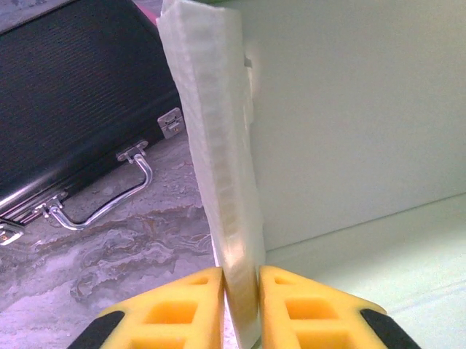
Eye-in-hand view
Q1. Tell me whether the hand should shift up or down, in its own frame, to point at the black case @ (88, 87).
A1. Shift up.

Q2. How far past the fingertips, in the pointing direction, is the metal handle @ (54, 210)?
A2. It's 16.6 centimeters.

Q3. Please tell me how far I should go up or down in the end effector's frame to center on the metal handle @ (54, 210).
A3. Move 8.1 centimeters down.

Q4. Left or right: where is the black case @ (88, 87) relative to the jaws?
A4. The answer is left.

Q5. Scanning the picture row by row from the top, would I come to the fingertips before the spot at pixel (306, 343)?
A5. Yes.

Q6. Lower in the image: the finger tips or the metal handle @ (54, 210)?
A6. In the image, the finger tips appear lower than the metal handle @ (54, 210).

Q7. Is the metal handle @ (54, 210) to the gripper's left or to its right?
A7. Confirmed: left.

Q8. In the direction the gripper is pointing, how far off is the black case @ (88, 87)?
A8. 23.1 centimeters from the fingertips.

